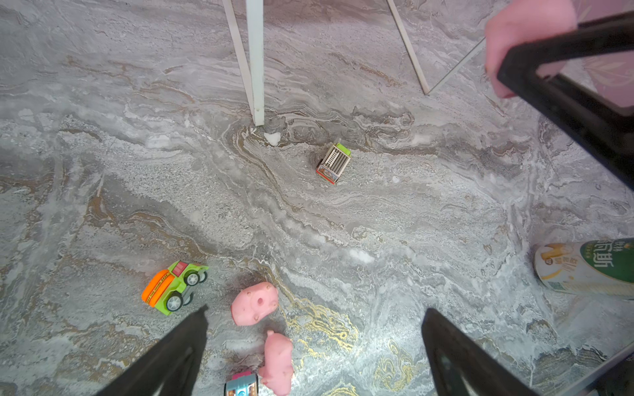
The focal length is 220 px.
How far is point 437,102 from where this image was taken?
1.221 feet

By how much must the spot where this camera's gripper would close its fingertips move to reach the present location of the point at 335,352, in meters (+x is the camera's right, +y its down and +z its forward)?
(0.023, 0.113, 0.149)

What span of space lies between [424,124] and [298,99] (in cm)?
20.4

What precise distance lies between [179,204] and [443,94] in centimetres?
42.9

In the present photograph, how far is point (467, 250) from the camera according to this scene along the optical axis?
31.5cm

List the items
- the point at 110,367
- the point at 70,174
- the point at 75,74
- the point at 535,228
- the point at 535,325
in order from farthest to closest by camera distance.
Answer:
the point at 535,228, the point at 535,325, the point at 75,74, the point at 70,174, the point at 110,367

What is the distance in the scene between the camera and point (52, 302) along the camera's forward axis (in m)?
0.200

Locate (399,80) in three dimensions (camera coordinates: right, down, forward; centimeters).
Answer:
(13.9, -17.5, 36.4)

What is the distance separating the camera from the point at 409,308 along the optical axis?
276 millimetres

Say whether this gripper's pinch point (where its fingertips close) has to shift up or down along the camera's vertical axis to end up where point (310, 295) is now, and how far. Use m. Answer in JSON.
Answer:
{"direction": "down", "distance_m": 0.057}

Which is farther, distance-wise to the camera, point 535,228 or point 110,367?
point 535,228

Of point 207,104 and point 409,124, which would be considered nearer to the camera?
point 207,104

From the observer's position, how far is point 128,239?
0.738 feet

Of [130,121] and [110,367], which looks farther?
[130,121]

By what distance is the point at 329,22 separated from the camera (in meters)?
0.359

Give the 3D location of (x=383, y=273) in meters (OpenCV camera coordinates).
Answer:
(0.087, 0.093, 0.279)

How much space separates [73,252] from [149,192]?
0.264ft

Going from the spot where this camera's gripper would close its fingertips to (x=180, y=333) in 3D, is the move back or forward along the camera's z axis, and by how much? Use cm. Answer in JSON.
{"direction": "back", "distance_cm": 1.7}

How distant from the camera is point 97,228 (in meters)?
0.221

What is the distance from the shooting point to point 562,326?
1.056ft

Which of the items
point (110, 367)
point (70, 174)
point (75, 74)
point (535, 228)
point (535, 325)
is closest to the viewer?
point (110, 367)

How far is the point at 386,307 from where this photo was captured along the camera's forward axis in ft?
0.884

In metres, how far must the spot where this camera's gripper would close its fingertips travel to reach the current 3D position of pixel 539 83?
0.152

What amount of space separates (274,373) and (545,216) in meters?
0.465

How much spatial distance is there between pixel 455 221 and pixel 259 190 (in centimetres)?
27.9

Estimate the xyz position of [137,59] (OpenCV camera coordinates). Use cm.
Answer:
(-21.6, -15.4, 27.1)

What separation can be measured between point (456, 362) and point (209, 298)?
225mm
